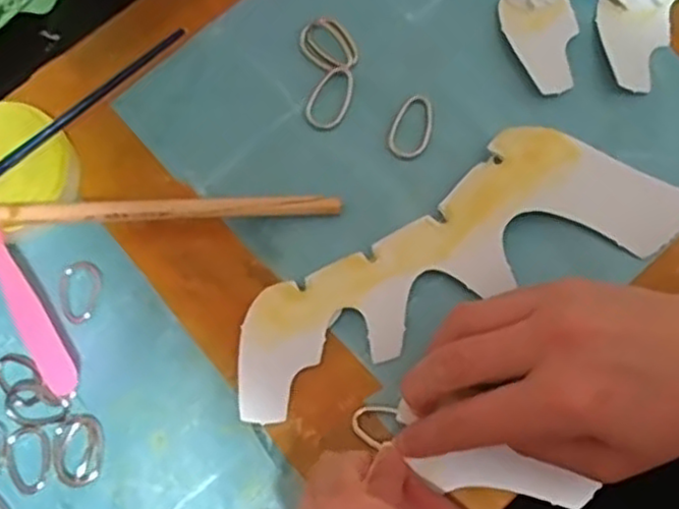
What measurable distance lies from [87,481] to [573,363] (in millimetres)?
219

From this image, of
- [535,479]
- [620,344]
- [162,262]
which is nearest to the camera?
[620,344]

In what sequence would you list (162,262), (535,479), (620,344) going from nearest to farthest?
(620,344) < (535,479) < (162,262)

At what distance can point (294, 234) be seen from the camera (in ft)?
1.158

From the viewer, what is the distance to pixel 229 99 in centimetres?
37.8

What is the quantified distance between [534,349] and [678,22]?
216mm

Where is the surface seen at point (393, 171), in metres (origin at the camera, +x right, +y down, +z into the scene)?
(0.027, -0.041, 0.357)

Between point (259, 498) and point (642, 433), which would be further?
point (259, 498)

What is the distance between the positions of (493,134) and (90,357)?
0.223m

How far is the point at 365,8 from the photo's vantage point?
1.260 feet

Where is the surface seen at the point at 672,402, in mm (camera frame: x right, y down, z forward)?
(125, 56, 264)

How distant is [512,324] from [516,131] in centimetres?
11.6

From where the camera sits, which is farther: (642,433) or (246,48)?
(246,48)

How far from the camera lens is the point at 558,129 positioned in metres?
0.352

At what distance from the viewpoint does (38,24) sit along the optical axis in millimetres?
396

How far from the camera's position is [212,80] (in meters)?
0.382

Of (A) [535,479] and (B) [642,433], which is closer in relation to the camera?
(B) [642,433]

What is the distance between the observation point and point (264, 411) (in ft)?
1.074

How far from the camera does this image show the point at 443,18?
382 mm

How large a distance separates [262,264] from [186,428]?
0.273 ft

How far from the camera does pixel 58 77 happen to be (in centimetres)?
39.2

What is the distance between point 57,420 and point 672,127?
329 millimetres

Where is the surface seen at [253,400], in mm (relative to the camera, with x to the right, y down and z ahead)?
(-38, 66, 327)
